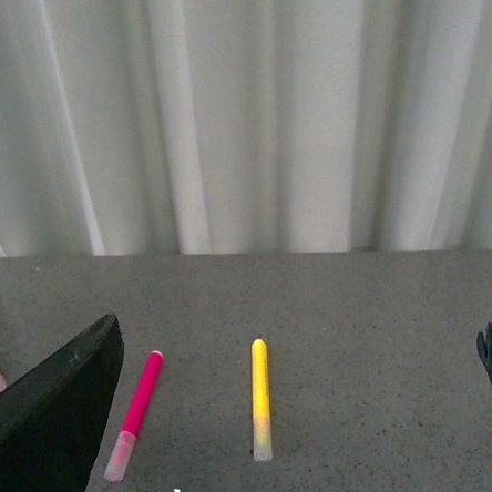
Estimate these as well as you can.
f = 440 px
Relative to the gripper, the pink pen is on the left.
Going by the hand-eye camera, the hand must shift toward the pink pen down.
